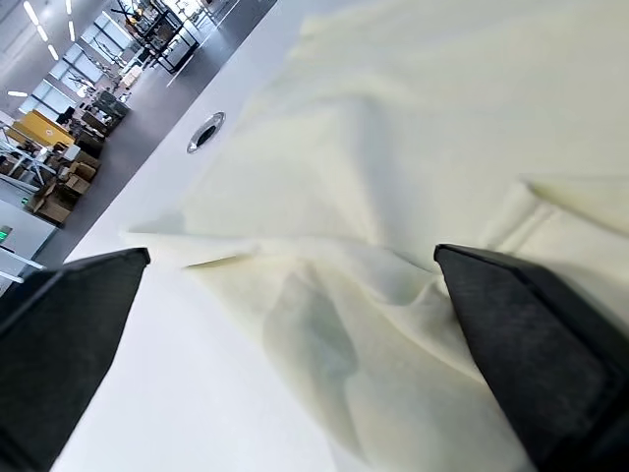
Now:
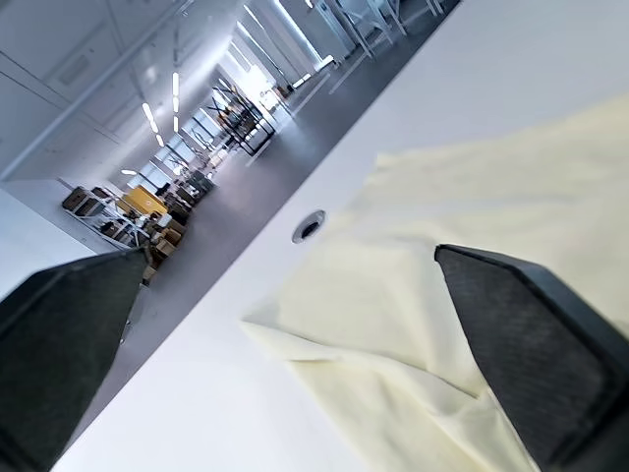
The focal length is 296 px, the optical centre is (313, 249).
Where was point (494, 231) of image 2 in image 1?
[404, 103]
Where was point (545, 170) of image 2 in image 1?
[464, 30]
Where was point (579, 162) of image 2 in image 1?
[499, 16]
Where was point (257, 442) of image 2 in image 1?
[141, 362]
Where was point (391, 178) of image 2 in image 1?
[309, 68]
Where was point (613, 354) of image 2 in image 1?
on the gripper
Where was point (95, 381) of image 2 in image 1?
on the gripper
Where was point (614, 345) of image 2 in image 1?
on the gripper
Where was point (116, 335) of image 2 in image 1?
on the gripper
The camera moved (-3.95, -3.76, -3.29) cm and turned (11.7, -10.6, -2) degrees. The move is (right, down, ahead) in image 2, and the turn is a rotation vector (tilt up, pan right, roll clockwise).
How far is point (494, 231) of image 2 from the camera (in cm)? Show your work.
Match in image 1: (404, 103)
Lens distortion: small
With the camera's turn undone = (404, 103) rotated by (-11.7, 10.6, 2) degrees = (463, 168)
Shift in y = 168 - 231 = -63 px
Pixels from centre = 168 - 249 = -81 px
Depth = (focal length × move down - pixels from centre × move ahead) / shift = (296 × (-3.76) - (-81) × (-3.29)) / (-63) = (-1112.96 - 266.49) / (-63) = -1379.45 / (-63) = 21.9 cm
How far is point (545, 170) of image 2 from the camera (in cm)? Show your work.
Match in image 1: (464, 30)
Lens distortion: small
With the camera's turn undone = (464, 30) rotated by (-11.7, 10.6, 2) degrees = (523, 100)
Shift in y = 100 - 170 = -70 px
Pixels from centre = 100 - 249 = -149 px
Depth = (focal length × move down - pixels from centre × move ahead) / shift = (296 × (-3.76) - (-149) × (-3.29)) / (-70) = (-1112.96 - 490.21) / (-70) = -1603.17 / (-70) = 22.9 cm
